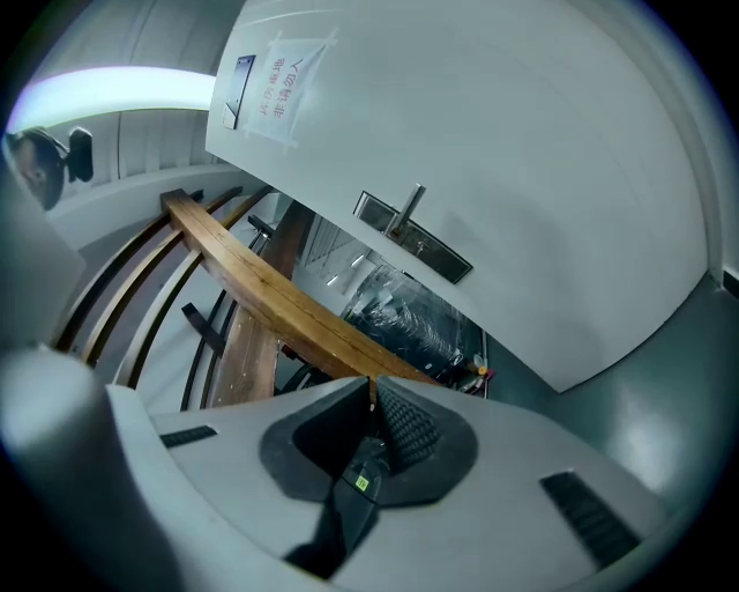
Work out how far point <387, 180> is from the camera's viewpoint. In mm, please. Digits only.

378

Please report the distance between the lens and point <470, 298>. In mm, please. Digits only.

465

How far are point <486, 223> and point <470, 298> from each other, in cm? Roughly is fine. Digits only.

22

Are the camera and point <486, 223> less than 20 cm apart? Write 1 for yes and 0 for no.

0

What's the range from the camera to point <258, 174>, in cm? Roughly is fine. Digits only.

49

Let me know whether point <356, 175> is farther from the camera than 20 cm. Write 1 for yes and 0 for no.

1

